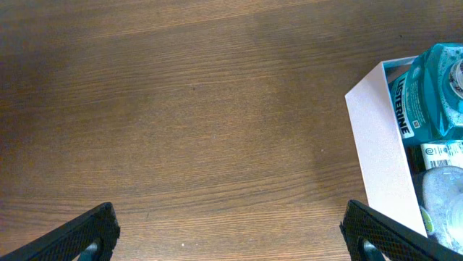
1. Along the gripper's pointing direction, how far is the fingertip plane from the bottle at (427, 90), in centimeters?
10.5 cm.
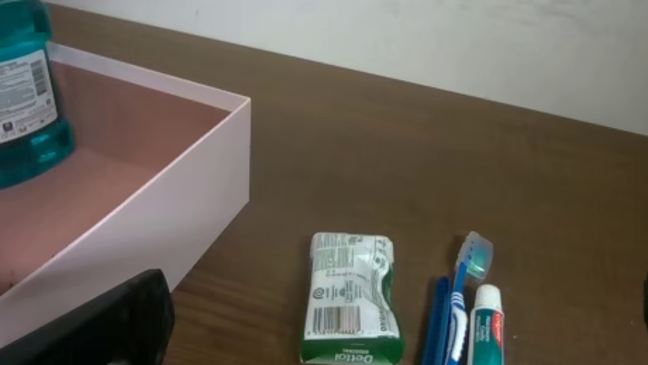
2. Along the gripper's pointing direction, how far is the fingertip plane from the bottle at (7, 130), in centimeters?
20.9 cm.
